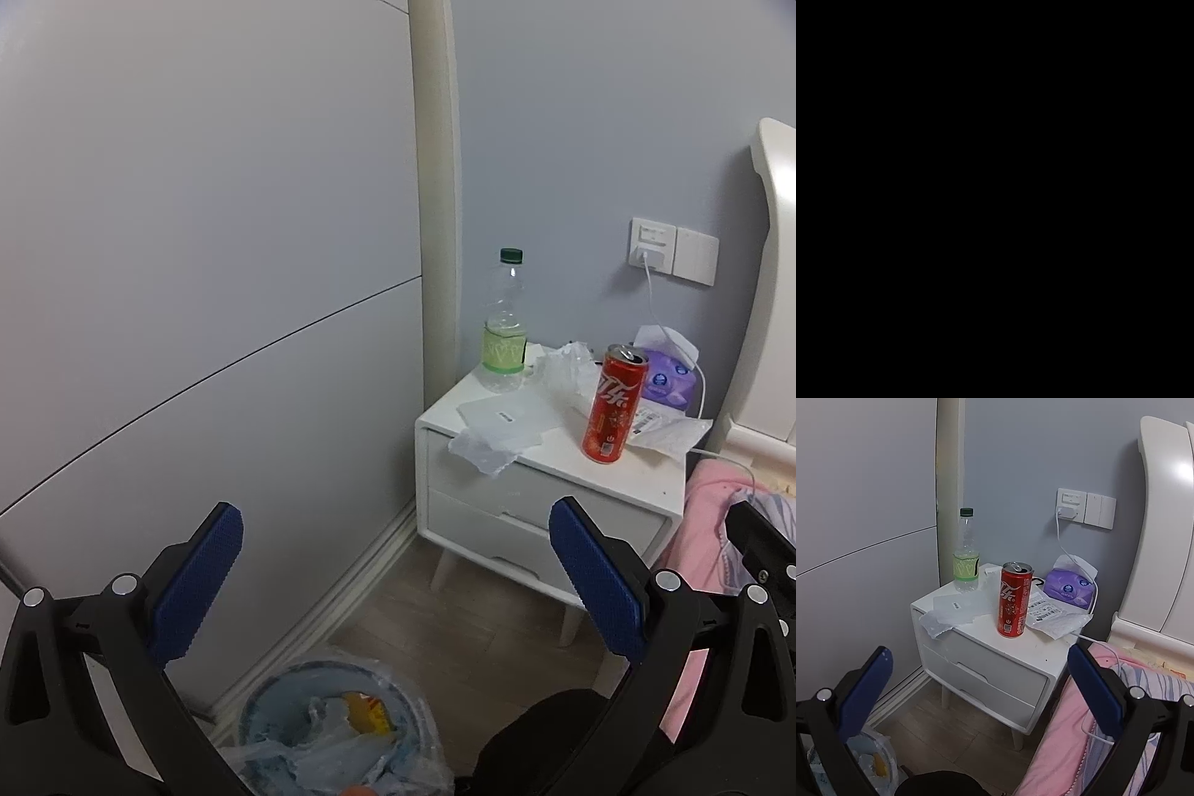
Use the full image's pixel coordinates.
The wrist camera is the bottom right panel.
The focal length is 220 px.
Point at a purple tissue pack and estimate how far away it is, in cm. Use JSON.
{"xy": [1070, 588], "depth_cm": 51.0}
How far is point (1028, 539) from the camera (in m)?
0.644
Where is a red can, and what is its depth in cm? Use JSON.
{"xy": [1014, 600], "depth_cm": 37.6}
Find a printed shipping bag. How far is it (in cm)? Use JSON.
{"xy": [1056, 618], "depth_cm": 42.5}
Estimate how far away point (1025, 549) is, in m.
0.663
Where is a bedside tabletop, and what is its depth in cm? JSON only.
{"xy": [1038, 649], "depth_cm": 39.1}
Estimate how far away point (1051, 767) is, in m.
0.235
